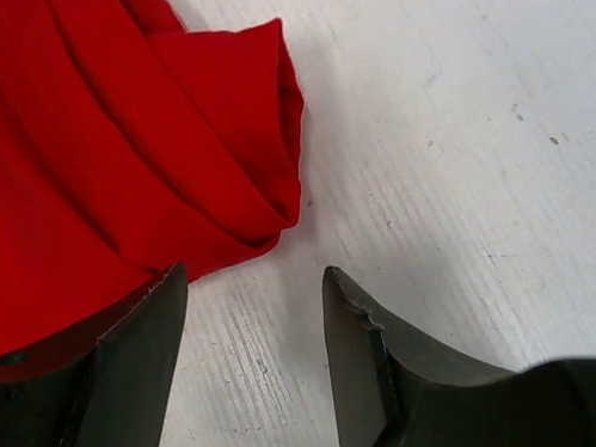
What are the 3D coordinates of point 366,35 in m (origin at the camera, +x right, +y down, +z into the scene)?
(0.029, -0.080, 0.200)

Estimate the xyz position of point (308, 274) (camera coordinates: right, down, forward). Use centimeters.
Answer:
(0.4, 2.1, 19.6)

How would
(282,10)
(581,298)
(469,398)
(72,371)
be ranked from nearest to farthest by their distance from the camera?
(469,398) → (72,371) → (581,298) → (282,10)

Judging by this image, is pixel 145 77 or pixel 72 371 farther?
pixel 145 77

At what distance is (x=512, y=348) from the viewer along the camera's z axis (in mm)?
177

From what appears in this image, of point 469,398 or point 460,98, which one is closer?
point 469,398

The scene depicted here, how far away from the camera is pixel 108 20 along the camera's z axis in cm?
20.0

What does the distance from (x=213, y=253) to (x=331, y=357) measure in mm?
73

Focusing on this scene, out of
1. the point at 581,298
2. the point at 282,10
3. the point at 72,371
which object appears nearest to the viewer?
the point at 72,371

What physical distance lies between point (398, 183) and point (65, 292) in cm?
15.1

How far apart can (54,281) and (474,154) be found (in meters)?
0.186

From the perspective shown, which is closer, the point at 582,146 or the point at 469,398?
the point at 469,398

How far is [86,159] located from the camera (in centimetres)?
19.6

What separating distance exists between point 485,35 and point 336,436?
0.172 metres

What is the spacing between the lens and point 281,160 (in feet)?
0.597

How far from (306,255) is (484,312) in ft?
0.236

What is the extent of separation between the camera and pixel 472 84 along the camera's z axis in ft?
0.622

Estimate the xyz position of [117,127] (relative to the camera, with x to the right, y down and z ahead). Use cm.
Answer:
(-7.7, -4.1, 19.5)

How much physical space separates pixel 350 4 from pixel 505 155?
9.2 cm

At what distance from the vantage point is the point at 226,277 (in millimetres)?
203

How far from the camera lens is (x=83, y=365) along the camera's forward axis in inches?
2.80

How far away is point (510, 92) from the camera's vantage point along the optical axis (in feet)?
0.611

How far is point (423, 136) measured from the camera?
0.628ft
